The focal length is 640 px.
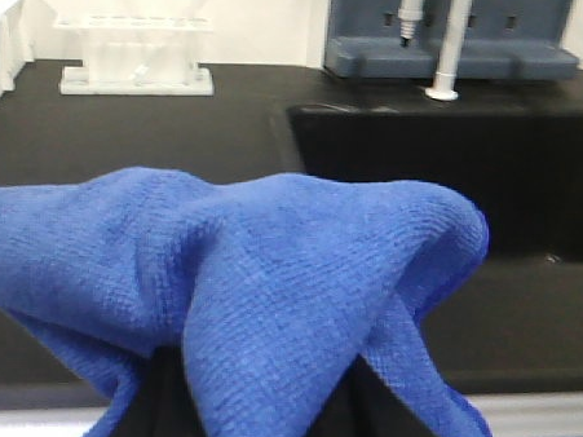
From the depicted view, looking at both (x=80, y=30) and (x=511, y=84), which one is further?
(x=511, y=84)

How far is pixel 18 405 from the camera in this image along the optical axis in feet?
1.455

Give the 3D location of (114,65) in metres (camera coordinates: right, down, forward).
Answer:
(-0.260, -0.225, 0.930)

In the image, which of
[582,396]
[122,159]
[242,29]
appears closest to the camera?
[582,396]

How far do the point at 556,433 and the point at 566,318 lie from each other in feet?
0.343

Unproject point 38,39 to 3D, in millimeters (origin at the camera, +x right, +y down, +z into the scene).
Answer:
(-411, -291, 1025)

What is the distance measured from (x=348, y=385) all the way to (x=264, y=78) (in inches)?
38.00

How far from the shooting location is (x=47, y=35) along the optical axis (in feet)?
3.362

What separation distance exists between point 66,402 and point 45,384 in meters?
0.020

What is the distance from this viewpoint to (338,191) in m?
0.119

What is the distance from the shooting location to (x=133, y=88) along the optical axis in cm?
93.0

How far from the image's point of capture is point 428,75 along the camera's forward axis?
1.030 metres

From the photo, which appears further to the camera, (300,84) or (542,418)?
(300,84)

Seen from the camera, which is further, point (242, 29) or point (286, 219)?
point (242, 29)

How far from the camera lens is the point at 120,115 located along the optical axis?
85.8cm

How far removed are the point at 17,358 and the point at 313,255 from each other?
417 millimetres

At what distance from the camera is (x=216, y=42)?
1.069 m

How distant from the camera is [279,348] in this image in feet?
0.311

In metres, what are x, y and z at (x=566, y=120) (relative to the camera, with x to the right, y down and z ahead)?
(0.406, -0.145, 0.984)

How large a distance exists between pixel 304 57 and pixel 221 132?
1.091ft

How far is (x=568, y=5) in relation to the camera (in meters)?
1.087

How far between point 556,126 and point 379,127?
0.266 m

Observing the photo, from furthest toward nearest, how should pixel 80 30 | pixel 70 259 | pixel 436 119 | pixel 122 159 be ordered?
1. pixel 436 119
2. pixel 80 30
3. pixel 122 159
4. pixel 70 259
